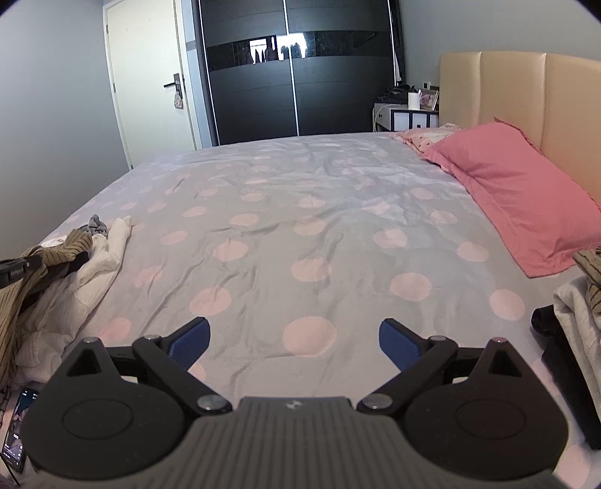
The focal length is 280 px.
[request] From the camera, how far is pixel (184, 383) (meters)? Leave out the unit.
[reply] 0.062
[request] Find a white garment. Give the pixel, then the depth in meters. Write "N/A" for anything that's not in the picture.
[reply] (86, 286), 0.431m
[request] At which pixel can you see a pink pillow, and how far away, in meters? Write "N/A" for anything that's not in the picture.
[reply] (518, 196), 0.528m
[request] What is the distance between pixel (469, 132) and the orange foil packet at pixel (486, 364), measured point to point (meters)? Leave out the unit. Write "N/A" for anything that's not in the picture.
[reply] N/A
